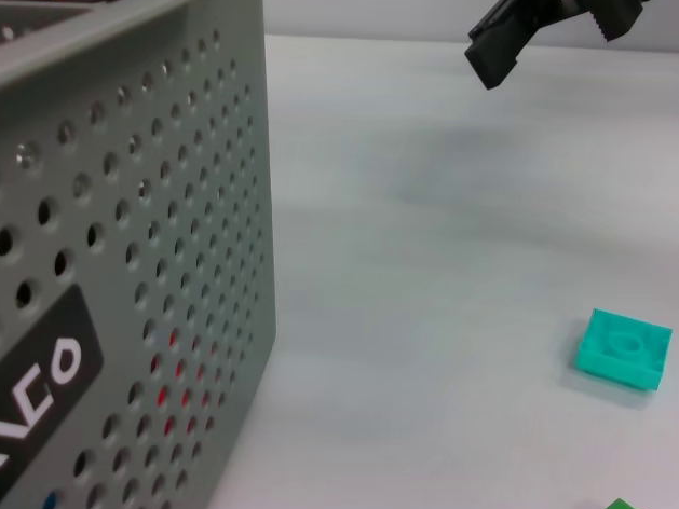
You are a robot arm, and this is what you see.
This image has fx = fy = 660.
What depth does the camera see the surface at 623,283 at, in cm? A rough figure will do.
32
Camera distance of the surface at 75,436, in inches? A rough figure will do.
5
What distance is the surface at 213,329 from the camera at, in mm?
189
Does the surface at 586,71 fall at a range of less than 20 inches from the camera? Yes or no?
No.
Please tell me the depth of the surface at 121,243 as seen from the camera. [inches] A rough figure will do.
5
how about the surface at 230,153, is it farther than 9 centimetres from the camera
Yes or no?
Yes.
